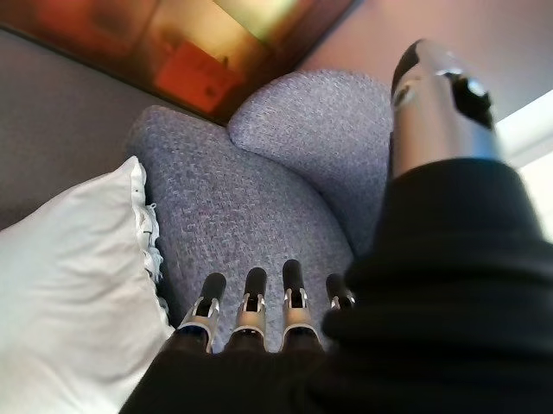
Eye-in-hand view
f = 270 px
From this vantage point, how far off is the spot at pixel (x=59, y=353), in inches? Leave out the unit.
12.4
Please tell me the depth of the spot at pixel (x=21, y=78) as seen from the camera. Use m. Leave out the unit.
0.741
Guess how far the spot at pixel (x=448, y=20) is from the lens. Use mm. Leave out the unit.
867
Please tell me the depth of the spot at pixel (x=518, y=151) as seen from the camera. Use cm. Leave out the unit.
104.6
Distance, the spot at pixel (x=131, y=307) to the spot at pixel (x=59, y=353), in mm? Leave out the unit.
88
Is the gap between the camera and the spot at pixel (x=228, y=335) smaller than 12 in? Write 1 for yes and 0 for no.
0
